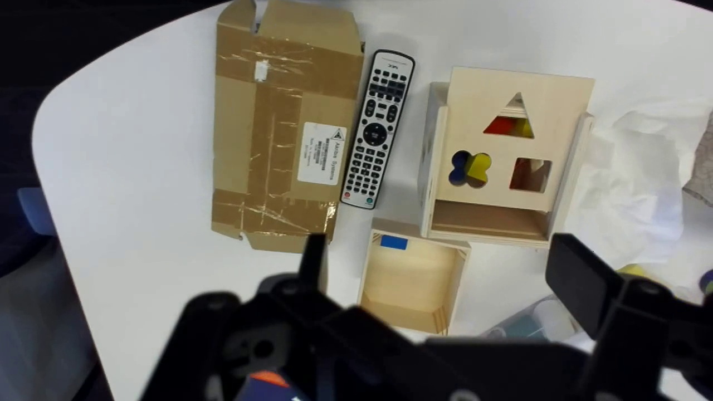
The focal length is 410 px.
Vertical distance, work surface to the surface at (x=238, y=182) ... 7 cm
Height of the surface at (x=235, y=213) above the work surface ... 8 cm
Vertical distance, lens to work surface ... 52 cm
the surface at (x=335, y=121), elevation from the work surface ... 5 cm
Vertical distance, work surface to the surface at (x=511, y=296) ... 0 cm
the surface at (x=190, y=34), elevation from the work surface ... 0 cm
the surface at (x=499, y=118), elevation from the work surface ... 11 cm
